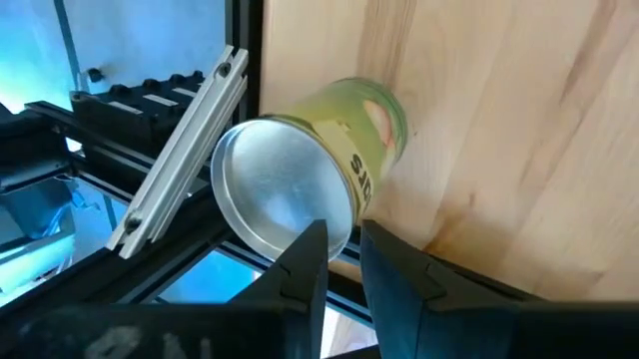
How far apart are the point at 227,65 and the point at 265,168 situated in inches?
4.40

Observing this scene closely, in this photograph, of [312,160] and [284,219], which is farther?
[284,219]

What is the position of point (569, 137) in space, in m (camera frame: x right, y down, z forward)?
(0.125, -0.020, 0.159)

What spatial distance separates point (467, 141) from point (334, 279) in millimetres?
144

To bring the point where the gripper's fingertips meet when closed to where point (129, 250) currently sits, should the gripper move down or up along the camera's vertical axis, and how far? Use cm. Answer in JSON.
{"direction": "down", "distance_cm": 2.3}

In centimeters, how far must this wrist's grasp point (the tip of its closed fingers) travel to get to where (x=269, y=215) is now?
4.8

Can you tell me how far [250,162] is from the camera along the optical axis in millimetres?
134

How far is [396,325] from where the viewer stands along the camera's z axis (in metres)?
0.077

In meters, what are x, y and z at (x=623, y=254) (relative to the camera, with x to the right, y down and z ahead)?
(0.161, 0.041, 0.170)

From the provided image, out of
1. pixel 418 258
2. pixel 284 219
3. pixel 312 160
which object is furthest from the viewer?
pixel 284 219

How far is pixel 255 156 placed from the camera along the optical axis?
0.131 metres

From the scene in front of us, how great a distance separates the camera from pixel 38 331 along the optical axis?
1.38 inches

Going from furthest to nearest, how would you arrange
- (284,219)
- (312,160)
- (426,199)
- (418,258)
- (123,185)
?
(123,185) > (426,199) > (284,219) > (312,160) > (418,258)

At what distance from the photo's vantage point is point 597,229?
17.1cm

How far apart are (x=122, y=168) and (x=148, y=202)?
0.506 ft

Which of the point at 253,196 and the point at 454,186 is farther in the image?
the point at 454,186

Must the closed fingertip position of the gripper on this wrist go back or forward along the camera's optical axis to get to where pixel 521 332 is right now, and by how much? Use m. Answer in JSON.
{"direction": "back", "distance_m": 0.073}

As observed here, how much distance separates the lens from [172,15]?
36.57 inches

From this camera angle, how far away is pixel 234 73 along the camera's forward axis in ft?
0.685

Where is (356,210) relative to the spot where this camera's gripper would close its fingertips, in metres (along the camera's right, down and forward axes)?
(0.003, -0.006, 0.010)

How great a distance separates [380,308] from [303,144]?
2.38 inches

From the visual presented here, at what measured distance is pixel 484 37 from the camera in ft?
0.519

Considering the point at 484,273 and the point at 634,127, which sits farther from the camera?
the point at 484,273

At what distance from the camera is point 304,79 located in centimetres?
21.1

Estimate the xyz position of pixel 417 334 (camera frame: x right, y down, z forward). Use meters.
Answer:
(0.020, 0.032, 0.065)

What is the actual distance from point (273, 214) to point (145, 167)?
0.674 ft

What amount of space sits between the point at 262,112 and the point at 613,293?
24.3 centimetres
